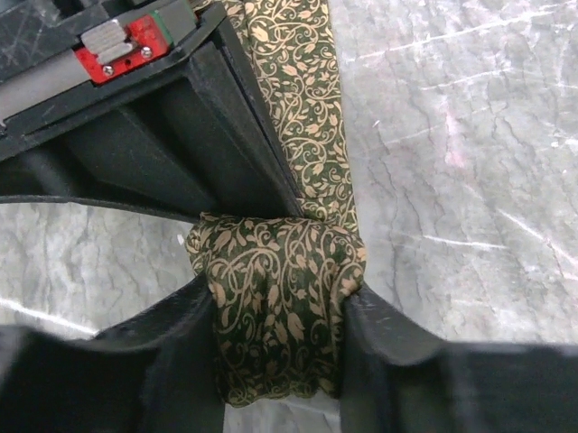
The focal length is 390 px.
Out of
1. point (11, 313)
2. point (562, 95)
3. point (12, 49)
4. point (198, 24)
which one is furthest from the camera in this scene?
point (11, 313)

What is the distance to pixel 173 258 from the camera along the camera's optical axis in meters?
0.171

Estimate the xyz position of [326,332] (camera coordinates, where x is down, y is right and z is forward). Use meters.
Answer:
(0.034, 0.011, 0.115)

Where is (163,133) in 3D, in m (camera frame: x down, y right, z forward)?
(-0.024, -0.037, 0.115)

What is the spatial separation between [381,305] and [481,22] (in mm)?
146

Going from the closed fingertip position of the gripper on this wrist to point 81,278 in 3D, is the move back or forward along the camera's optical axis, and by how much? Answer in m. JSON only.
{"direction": "forward", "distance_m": 0.027}

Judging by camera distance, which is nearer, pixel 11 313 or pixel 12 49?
pixel 12 49

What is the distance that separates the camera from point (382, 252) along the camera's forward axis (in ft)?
0.510

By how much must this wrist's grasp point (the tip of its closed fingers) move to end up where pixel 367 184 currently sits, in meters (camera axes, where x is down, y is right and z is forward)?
(-0.032, 0.033, 0.013)

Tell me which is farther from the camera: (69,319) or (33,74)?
(69,319)

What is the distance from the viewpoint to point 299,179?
162 millimetres

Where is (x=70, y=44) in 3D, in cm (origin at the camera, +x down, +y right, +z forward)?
(-3.6, -4.6, 8.3)

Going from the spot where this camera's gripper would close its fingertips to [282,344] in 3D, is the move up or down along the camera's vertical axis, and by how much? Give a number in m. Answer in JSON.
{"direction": "down", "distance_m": 0.020}

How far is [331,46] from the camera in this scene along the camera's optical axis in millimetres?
176

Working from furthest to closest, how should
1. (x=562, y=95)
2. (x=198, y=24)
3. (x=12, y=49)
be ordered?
(x=562, y=95) → (x=198, y=24) → (x=12, y=49)

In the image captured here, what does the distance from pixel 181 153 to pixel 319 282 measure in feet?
0.188

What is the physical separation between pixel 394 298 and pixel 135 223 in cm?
11.7

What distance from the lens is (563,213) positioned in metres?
0.146

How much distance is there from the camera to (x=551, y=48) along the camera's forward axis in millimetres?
161

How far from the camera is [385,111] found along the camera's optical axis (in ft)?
0.551

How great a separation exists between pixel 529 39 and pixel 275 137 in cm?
12.1

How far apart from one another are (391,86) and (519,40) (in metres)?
0.059

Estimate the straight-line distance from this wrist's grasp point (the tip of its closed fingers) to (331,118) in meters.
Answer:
0.065

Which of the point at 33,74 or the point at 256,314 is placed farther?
the point at 256,314

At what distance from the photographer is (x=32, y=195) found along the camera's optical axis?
0.122 m

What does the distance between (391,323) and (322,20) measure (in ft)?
0.485

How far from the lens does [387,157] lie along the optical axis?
16.3cm
